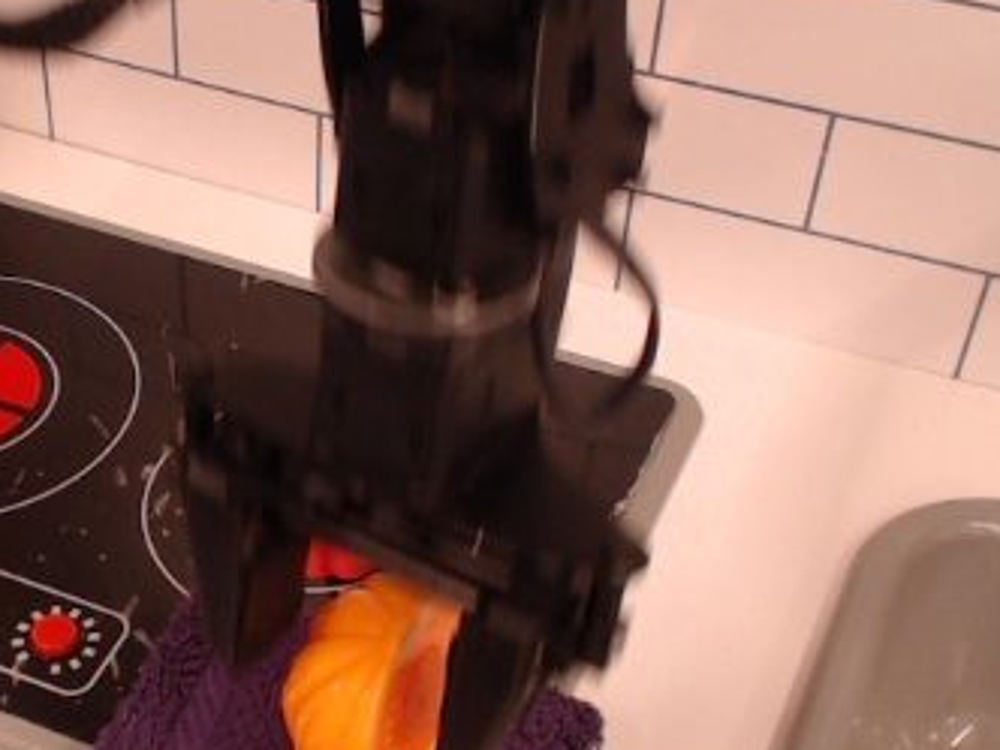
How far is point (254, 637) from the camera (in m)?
0.400
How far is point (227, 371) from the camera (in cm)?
37.0
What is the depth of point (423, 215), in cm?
30.8
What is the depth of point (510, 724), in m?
0.360
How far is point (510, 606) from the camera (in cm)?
34.4
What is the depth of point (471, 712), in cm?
36.2
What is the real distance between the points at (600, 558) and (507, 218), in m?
0.065
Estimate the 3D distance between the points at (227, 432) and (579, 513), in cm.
7.5
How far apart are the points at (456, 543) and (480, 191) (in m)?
0.085
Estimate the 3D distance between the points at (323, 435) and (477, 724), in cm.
6.6
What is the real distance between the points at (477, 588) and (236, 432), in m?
0.059
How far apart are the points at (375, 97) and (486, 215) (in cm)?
2.7
